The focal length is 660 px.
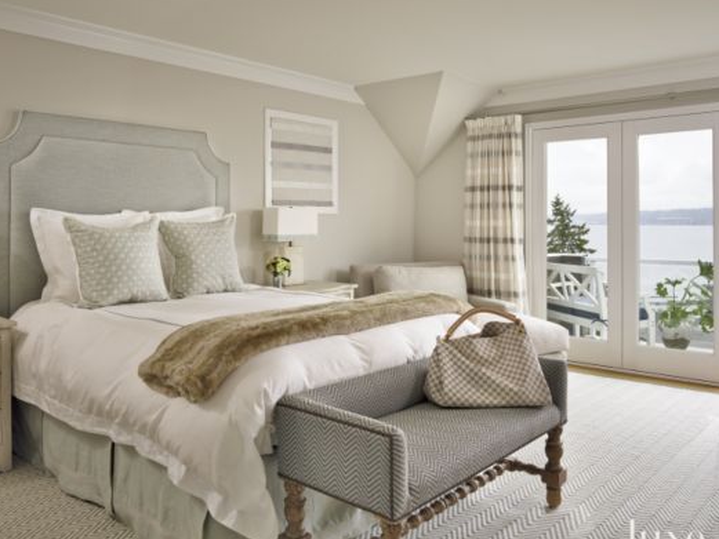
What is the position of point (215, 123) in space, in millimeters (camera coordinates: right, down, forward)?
(-986, -1005, 4547)

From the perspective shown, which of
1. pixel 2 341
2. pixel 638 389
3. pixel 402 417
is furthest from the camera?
pixel 638 389

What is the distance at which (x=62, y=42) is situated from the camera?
3.76m

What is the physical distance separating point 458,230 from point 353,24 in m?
2.58

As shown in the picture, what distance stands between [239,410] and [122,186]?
238 centimetres

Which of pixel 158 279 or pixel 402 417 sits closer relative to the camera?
pixel 402 417

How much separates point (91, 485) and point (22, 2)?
246cm

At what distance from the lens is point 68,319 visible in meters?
3.01

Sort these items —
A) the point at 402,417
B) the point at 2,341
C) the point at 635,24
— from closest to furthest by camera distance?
1. the point at 402,417
2. the point at 2,341
3. the point at 635,24

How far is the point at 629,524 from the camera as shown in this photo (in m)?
2.54

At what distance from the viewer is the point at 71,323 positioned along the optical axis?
2964 millimetres

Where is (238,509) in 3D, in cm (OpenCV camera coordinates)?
(-37, 73, 202)

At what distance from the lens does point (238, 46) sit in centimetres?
426

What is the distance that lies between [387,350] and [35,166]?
2.31 metres

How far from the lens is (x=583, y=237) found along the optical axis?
5358mm

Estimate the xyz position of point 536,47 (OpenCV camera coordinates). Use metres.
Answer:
(1.15, -1.44, 4.31)

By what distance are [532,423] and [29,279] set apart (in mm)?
2762

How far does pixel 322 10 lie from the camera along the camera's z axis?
140 inches

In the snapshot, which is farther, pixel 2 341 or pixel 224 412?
pixel 2 341

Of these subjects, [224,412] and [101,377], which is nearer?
[224,412]

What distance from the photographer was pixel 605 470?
3.10 m

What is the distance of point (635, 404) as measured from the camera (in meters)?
4.24

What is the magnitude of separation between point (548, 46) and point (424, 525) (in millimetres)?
3137
